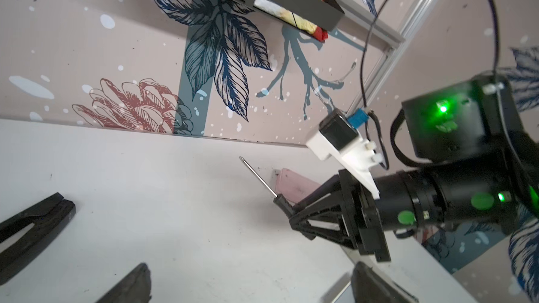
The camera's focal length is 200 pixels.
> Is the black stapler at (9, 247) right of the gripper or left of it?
left
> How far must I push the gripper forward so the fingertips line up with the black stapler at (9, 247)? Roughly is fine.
10 centimeters
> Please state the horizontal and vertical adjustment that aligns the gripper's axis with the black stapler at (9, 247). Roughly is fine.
left by 26 centimeters, down by 10 centimeters
